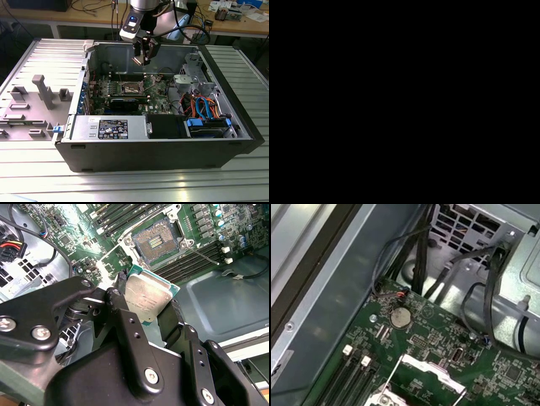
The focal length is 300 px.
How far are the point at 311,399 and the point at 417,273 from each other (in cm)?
16.9

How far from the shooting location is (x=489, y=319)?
0.831 feet

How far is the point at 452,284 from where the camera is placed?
32.7cm

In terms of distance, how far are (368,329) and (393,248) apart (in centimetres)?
8.6

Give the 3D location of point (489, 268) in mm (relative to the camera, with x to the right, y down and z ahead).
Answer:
(66, -29, 244)

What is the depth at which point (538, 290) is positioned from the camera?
228mm

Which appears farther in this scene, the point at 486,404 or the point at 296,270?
the point at 486,404

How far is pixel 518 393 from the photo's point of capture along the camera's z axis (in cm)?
29.2

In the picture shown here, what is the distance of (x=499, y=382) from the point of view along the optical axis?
293mm

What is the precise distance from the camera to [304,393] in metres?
0.28

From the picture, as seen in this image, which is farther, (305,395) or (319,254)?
(305,395)

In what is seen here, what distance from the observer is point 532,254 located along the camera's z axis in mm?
233

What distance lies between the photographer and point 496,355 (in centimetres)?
29.9

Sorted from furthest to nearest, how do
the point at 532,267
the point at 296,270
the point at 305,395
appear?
the point at 305,395
the point at 532,267
the point at 296,270

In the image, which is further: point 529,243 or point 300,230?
point 300,230

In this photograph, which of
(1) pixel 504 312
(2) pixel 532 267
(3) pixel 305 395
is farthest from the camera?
(1) pixel 504 312

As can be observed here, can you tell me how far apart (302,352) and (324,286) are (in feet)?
0.25

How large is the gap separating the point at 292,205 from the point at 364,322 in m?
0.17

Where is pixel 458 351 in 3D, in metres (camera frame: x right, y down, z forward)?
(0.050, 0.044, 0.285)

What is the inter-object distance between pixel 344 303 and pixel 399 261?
0.331ft

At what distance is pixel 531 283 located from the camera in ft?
0.75

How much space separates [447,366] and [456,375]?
0.01 meters

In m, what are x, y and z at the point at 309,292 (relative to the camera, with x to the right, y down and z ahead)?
(-0.050, -0.007, 0.154)
